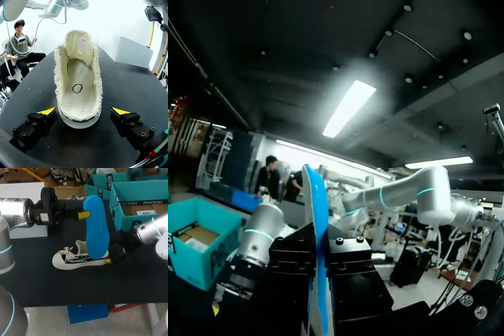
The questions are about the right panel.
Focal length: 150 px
### Between point (392,286) and point (373,142), what's closest to the camera?
A. point (392,286)
B. point (373,142)
A.

### How do point (264,102) and point (284,155) compare, which is closer to the camera?
A. point (284,155)
B. point (264,102)
B.

### Which is farther from the spot the photo was taken from, point (438,140) or point (398,168)?
A. point (398,168)
B. point (438,140)
A.

### Depth reading at point (367,77)?
A. 1.97 metres
B. 5.96 metres
C. 3.43 metres
D. 10.38 metres
A.

### Quick check: how far is point (373,142) from point (367,77)?
A. 1.23 metres
B. 2.35 metres
B.

